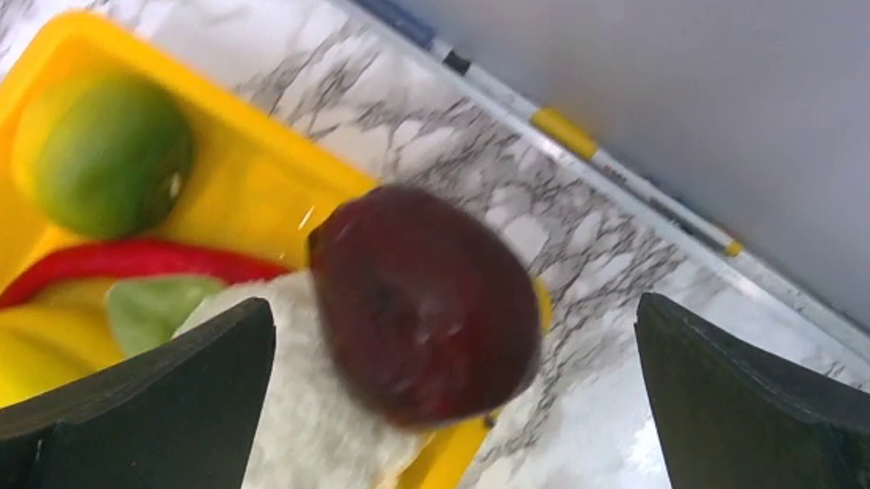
Along the viewing direction, how far away is the yellow fruit at (102, 144)?
Answer:
244 millimeters
How far do the arm's fingertips sit from the red pepper at (119, 259)?
Answer:
203 millimeters
How far from the tips of my gripper is the yellow tray at (262, 187)?
Answer:
194 millimeters
Is the yellow fruit at (102, 144) positioned to the left or right of the gripper in this frame?
Answer:
Left
